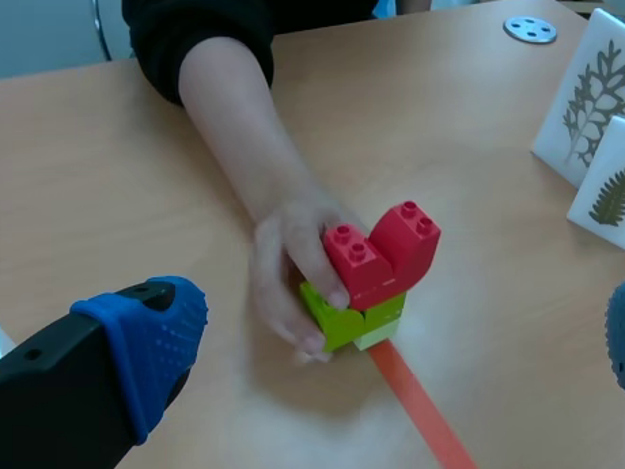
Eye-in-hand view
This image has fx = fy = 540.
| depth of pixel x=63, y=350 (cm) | 8.1 |
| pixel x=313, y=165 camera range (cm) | 51.8 |
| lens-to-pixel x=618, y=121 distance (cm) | 41.2 |
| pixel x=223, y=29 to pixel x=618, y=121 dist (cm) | 34.7 |
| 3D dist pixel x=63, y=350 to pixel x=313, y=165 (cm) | 44.6 |
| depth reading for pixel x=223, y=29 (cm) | 50.0 |
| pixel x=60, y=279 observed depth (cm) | 41.4 |
